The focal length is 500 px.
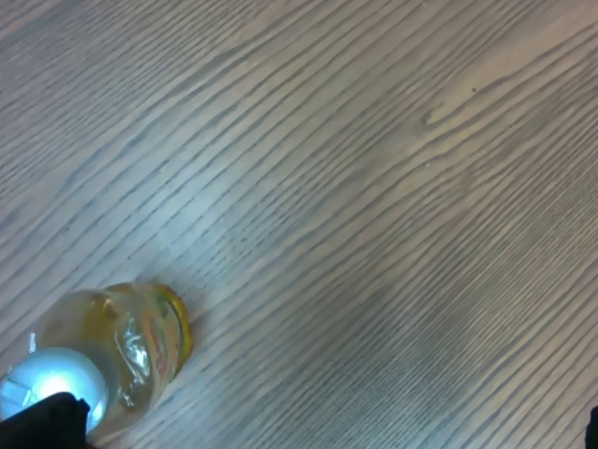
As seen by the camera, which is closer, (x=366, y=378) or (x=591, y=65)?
(x=366, y=378)

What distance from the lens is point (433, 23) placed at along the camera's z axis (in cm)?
35.7

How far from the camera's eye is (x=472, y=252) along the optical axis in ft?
1.132

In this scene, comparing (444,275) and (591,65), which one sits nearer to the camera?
(444,275)

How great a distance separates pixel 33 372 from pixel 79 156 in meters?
0.196

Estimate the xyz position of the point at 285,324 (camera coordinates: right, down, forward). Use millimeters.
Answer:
(-8, 66, 331)

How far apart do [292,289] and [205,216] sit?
0.240ft

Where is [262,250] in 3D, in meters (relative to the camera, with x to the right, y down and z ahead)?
(-0.023, 0.017, 0.333)

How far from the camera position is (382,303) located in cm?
33.7

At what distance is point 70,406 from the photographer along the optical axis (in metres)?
0.093

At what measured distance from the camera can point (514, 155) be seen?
35.4cm

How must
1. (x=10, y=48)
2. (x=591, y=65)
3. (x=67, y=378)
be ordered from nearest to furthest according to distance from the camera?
(x=67, y=378) < (x=10, y=48) < (x=591, y=65)

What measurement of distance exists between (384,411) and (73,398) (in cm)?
27.3

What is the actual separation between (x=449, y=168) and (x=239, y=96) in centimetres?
15.3

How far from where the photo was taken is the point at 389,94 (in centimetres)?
34.9

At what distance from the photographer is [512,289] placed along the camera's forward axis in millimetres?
345

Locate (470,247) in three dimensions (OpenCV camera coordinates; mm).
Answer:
(123, 16, 345)

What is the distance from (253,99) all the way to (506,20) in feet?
0.648

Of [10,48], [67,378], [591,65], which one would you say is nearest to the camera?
[67,378]

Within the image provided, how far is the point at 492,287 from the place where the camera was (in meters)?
0.344

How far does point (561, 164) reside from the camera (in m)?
0.356

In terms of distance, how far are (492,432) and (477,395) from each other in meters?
0.029

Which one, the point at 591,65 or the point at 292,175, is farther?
the point at 591,65
